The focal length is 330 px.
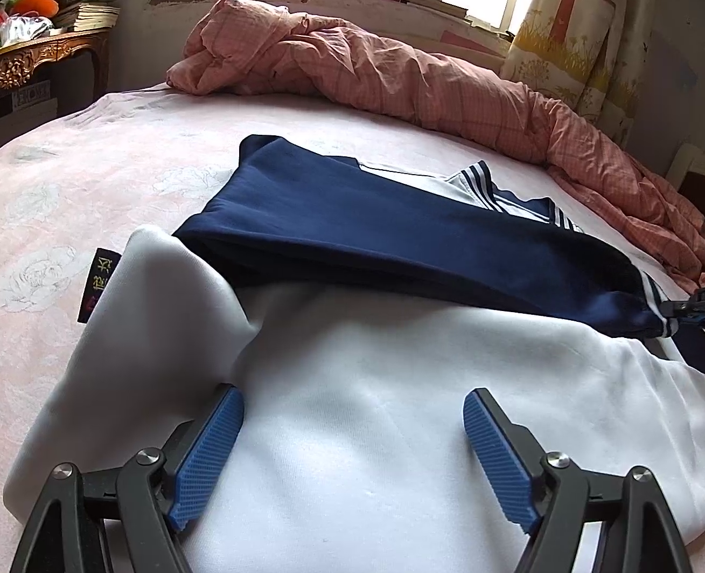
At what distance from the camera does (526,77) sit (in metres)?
0.755

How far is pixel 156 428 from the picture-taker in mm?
92

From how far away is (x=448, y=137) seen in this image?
656 mm

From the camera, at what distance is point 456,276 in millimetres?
150

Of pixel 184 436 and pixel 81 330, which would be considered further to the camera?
pixel 81 330

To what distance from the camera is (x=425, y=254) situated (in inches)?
8.12

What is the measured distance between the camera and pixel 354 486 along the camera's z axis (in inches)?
3.48

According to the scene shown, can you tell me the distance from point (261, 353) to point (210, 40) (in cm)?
67.8

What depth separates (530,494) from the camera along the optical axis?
0.195 feet

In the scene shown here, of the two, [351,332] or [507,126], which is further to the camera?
[507,126]

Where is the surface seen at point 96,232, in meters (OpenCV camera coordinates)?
(-0.174, -0.039, 0.174)

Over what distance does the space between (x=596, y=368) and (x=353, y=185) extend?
0.226 m

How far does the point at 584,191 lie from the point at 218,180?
0.765 metres

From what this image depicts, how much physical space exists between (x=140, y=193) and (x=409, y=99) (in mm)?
602

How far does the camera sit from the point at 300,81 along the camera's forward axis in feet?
1.982

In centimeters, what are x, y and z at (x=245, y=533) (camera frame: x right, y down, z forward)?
(-3.1, 7.1, 7.2)

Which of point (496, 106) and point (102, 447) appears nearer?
point (102, 447)
